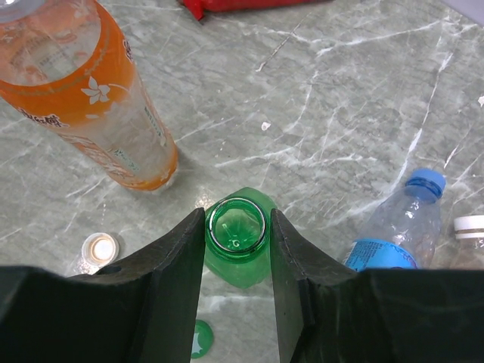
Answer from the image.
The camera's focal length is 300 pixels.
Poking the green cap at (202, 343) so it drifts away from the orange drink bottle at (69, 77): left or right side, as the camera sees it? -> Left
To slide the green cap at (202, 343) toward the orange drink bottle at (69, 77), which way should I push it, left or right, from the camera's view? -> Left
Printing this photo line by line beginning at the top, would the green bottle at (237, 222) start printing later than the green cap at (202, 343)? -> No
